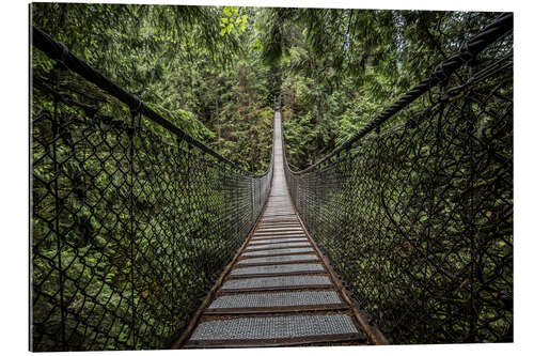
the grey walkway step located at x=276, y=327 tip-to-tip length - 0.590 metres.
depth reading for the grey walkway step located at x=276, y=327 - 0.970 metres.
